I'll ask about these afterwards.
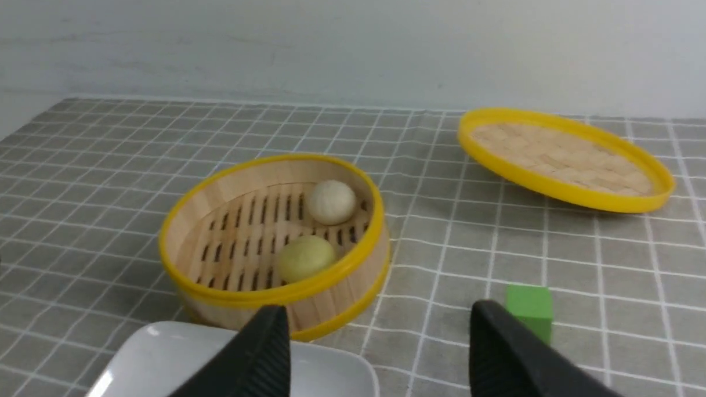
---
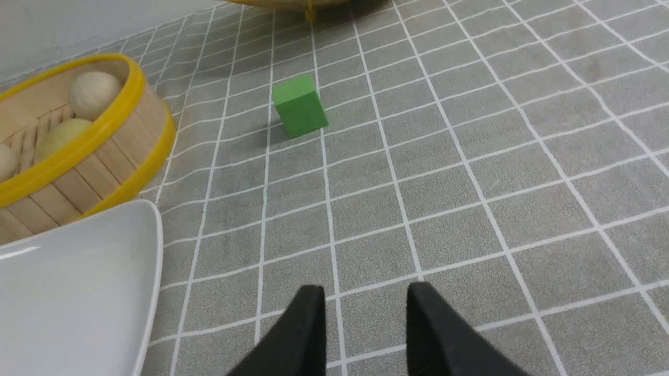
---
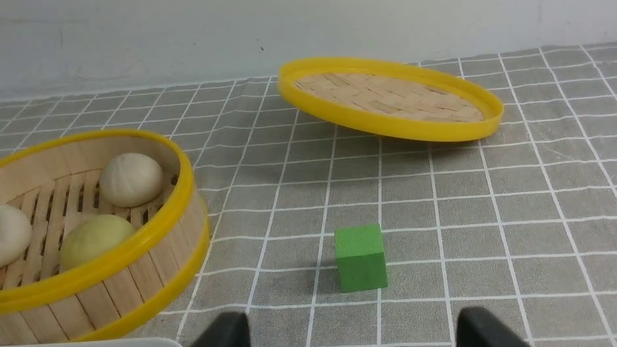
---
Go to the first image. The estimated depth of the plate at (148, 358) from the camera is 45.5 centimeters.
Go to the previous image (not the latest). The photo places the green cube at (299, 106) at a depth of 37.6 centimeters.
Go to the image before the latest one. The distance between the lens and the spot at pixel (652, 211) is 24.2 centimeters.
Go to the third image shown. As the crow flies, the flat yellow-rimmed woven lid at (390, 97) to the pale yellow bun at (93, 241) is 34.6 centimeters.
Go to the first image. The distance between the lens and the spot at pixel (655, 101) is 66.8 centimeters.
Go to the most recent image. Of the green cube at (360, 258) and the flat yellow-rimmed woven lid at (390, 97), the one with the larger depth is the flat yellow-rimmed woven lid.
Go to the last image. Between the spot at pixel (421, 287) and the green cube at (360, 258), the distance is 5.0 centimeters.
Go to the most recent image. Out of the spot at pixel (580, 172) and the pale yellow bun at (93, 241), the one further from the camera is the spot at pixel (580, 172).
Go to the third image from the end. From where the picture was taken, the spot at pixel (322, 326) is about 46.0 centimeters away.
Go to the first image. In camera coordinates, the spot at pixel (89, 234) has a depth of 64.4 centimeters.
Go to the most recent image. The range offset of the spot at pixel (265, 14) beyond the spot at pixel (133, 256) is 32.6 centimeters.
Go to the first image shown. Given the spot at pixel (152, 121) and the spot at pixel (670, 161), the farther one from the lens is the spot at pixel (152, 121).
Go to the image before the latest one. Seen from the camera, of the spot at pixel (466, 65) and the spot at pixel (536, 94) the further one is the spot at pixel (466, 65).
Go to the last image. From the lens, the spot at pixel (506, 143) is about 55.7 centimeters away.
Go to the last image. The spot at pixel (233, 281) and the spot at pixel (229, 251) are 3.8 centimeters apart.
